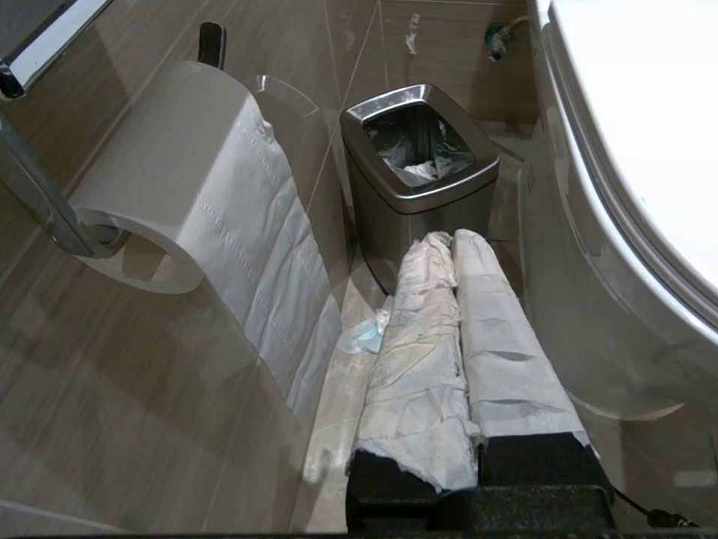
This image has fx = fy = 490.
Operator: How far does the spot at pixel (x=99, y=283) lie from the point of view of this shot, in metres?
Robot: It's roughly 0.303 metres from the lens.
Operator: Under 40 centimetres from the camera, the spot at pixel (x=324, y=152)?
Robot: No.
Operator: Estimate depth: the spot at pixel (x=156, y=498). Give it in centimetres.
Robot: It's 38.1 centimetres away.
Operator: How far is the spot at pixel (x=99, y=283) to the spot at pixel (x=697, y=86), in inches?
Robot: My estimate is 21.1 inches.
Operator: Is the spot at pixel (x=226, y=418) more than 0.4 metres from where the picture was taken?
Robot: Yes.
